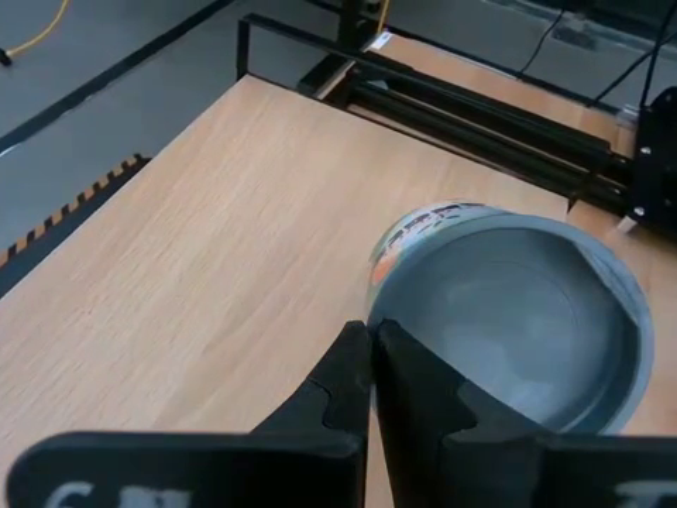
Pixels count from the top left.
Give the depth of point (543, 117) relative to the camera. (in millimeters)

520 mm

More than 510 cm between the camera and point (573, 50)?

No

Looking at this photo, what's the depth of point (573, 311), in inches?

4.5 in

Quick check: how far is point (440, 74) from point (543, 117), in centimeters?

13.6 cm

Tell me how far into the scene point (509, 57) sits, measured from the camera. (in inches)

96.3 in

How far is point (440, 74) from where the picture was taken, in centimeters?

57.2 cm

